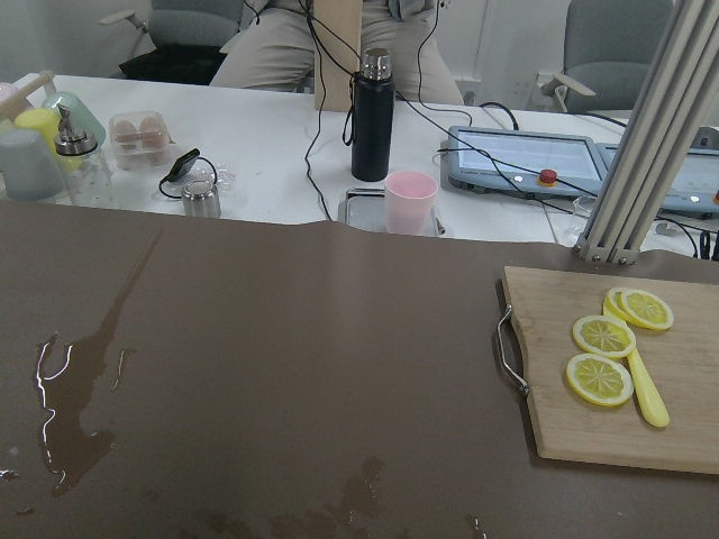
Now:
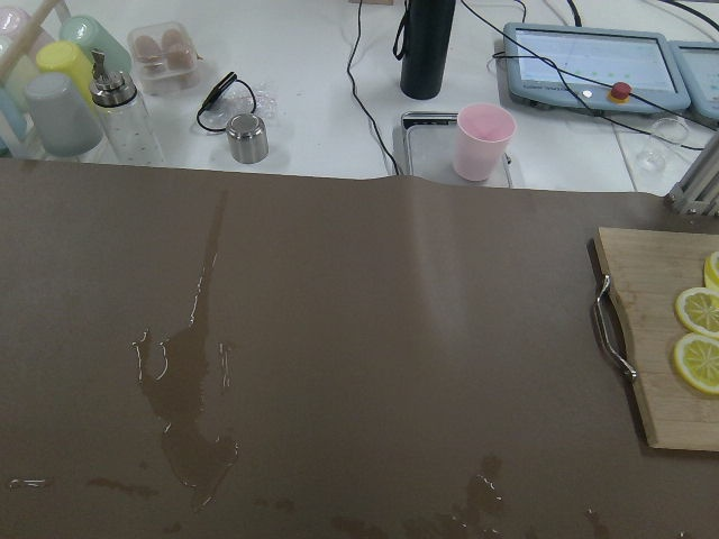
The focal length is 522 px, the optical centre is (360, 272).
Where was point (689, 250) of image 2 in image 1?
[589, 287]
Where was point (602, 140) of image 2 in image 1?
[533, 218]
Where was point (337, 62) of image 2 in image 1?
[297, 151]
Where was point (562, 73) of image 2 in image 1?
[496, 162]
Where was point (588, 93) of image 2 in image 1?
[519, 178]
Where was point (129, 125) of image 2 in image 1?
[86, 174]
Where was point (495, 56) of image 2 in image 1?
[440, 151]
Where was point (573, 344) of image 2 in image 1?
[471, 363]
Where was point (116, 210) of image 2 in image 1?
[55, 239]
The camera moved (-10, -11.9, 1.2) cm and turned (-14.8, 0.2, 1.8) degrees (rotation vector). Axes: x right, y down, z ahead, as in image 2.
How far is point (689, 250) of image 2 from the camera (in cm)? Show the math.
In image 1: (589, 287)
Lens distortion: small
Without the rotation = (589, 287) rotated by (14.8, -0.2, -1.8) degrees = (591, 143)
Parallax in y = 143 - 250 = -107 px
Pixels from centre = 143 - 272 = -129 px
Depth = (focal length * move down - pixels from centre * move ahead) / parallax = (522 * (-11.9) - (-129) * 1.2) / (-107) = (-6211.8 - (-154.8)) / (-107) = -6057 / (-107) = 56.6 cm
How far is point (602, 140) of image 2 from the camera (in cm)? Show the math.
In image 1: (533, 218)
Lens distortion: small
Without the rotation = (533, 218) rotated by (14.8, -0.2, -1.8) degrees = (538, 69)
Parallax in y = 69 - 140 = -71 px
Pixels from centre = 69 - 272 = -203 px
Depth = (focal length * move down - pixels from centre * move ahead) / parallax = (522 * (-11.9) - (-203) * 1.2) / (-71) = (-6211.8 - (-243.6)) / (-71) = -5968.2 / (-71) = 84.1 cm
